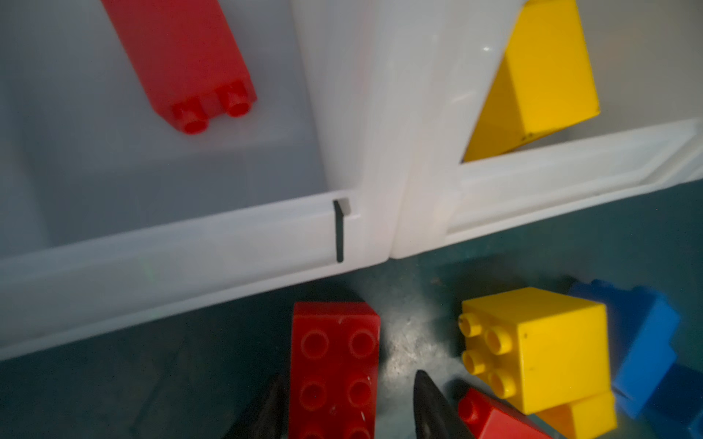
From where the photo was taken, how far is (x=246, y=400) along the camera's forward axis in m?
0.10

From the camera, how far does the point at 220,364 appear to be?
3.90 inches

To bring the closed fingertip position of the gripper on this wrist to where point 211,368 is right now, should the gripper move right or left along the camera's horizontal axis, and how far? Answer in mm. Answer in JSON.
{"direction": "left", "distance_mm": 53}

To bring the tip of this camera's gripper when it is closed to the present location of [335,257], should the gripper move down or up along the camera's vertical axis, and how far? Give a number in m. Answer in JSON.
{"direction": "up", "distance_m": 0.045}

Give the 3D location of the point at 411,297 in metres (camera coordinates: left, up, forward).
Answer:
(-0.030, -0.027, 0.113)

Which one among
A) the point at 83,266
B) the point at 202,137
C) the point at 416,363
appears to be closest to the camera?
the point at 83,266

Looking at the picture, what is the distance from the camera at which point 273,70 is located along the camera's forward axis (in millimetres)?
97

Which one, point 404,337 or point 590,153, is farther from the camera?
point 404,337

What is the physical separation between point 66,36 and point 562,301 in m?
0.21

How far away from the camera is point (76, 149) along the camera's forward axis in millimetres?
87

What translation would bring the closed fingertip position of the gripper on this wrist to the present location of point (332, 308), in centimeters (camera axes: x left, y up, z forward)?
(0.5, 2.5, 0.1)

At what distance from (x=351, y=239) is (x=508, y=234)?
96 mm

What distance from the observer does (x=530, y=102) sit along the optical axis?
80 millimetres

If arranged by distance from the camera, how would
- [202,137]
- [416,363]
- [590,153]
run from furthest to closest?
[416,363], [202,137], [590,153]

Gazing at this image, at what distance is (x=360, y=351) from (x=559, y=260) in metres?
0.12

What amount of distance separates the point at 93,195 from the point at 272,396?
9.2 cm

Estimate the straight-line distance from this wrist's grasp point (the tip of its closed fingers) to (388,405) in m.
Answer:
0.04

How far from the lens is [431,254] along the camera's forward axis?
0.11 metres

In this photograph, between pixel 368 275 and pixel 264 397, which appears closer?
pixel 264 397

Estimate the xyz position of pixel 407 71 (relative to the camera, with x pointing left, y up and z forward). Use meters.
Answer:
(-0.010, 0.025, 0.040)

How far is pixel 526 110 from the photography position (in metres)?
0.08

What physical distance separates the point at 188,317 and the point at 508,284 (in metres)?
0.14

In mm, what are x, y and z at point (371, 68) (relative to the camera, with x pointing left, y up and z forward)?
(-4, 26, 41)

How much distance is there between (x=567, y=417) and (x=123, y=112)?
0.650ft

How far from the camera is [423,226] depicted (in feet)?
0.21

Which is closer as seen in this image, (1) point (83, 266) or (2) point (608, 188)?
(1) point (83, 266)

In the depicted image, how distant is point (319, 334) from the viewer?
8.5cm
